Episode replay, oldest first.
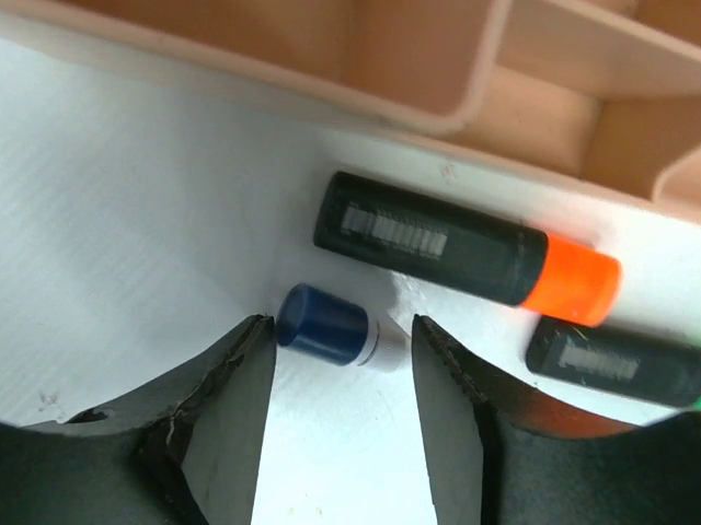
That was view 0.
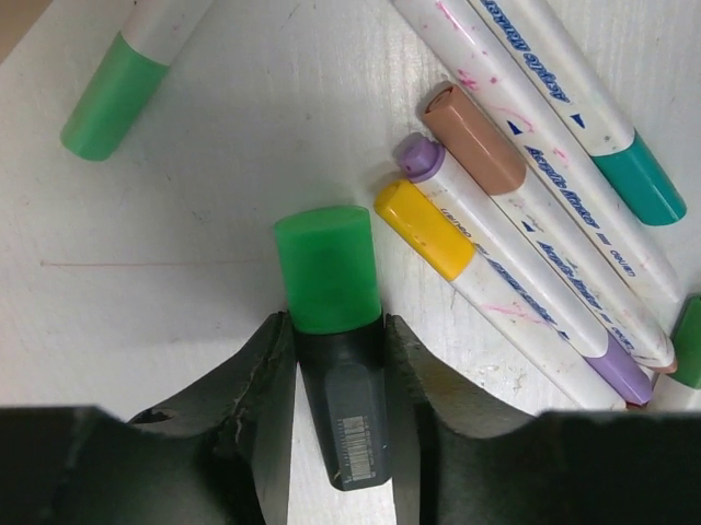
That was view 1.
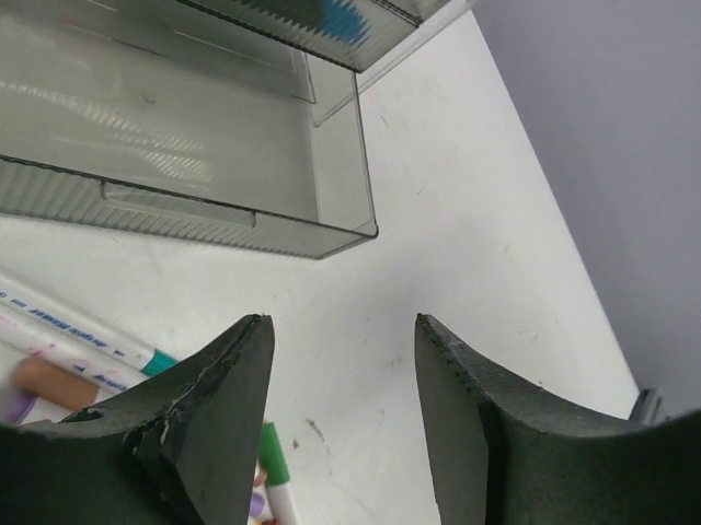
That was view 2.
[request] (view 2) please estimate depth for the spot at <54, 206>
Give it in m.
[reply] Judging by eye, the spot at <54, 206> is 0.202 m from the camera.
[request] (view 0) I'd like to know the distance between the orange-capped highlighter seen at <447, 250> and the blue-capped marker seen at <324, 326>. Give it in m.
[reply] Straight-line distance, the orange-capped highlighter seen at <447, 250> to the blue-capped marker seen at <324, 326>: 0.044 m.
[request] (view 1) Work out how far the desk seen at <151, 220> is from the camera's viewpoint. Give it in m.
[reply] The desk seen at <151, 220> appears at a camera distance of 0.138 m.
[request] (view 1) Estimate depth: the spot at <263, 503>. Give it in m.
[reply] The spot at <263, 503> is at a depth of 0.073 m.
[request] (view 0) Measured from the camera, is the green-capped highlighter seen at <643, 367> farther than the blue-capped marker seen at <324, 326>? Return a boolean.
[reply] True
